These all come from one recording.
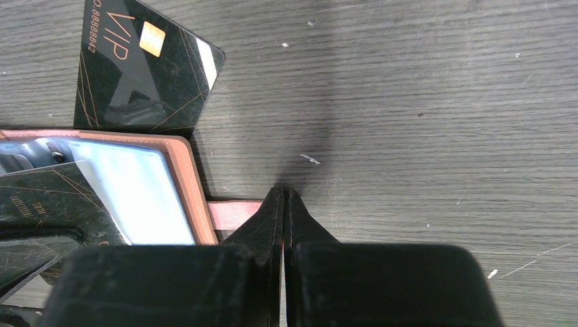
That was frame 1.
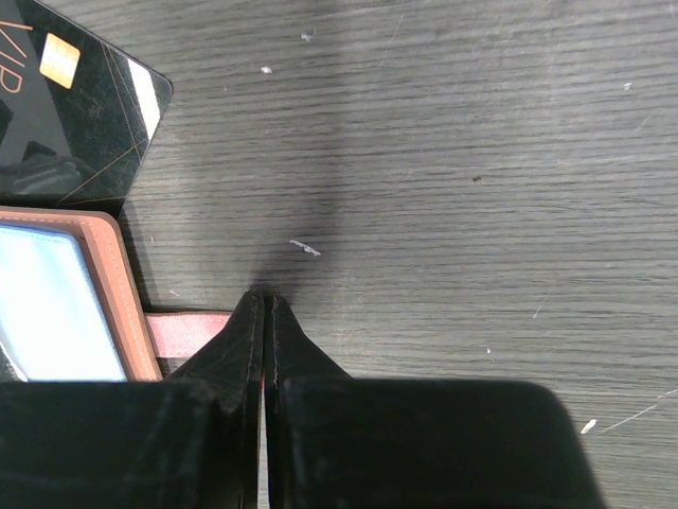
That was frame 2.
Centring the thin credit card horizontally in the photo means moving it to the right.
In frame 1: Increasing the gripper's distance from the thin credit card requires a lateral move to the right.
